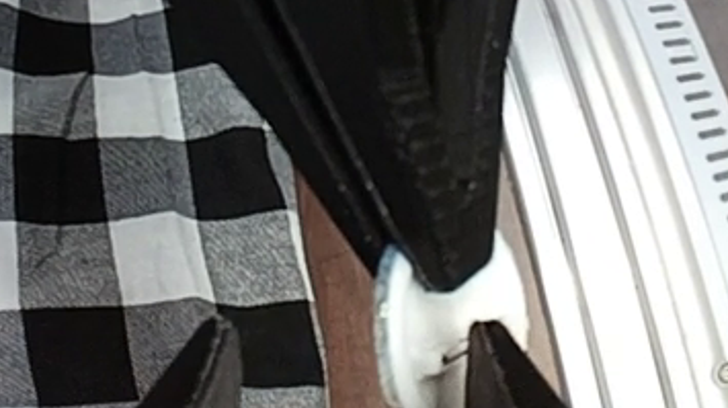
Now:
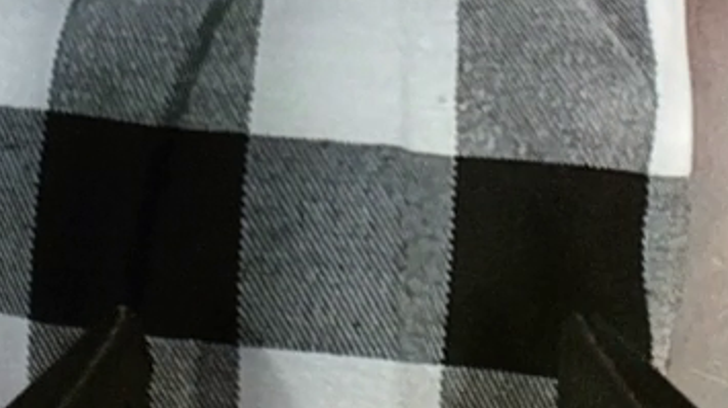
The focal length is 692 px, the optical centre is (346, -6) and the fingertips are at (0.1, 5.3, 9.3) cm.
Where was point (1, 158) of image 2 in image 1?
out of view
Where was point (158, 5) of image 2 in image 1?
[51, 93]
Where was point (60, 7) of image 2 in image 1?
[9, 95]
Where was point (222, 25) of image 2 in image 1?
[79, 100]
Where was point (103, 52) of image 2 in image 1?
[32, 110]
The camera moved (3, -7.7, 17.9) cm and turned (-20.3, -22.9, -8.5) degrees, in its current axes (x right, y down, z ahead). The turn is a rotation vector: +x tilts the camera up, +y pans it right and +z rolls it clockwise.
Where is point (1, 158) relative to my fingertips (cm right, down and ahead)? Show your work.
In image 1: out of view, so can't triangulate
Depth by eye ≈ 11.5 cm
Right of the camera ≈ -6.4 cm
Down from the camera ≈ 3.0 cm
From the fingertips = (right, down, depth) - fingertips = (-6.4, 3.0, 11.5) - (0.1, 5.3, 9.3) = (-6.5, -2.3, 2.2) cm
Would closing now pinch that exact spot? no
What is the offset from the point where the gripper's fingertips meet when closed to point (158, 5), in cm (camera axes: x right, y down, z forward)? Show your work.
In image 1: (51, 93)
Lens distortion: too large to triangulate
Depth by eye ≈ 13.1 cm
Right of the camera = (x - centre x) * depth / focal length = (158 - 346) * 13.1 / 692 = -3.6 cm
Down from the camera = (y - centre y) * depth / focal length = (5 - (-6)) * 13.1 / 692 = 0.2 cm
From the fingertips = (right, down, depth) - fingertips = (-3.6, 0.2, 13.1) - (0.1, 5.3, 9.3) = (-3.7, -5.1, 3.8) cm
Would closing now pinch that exact spot? no
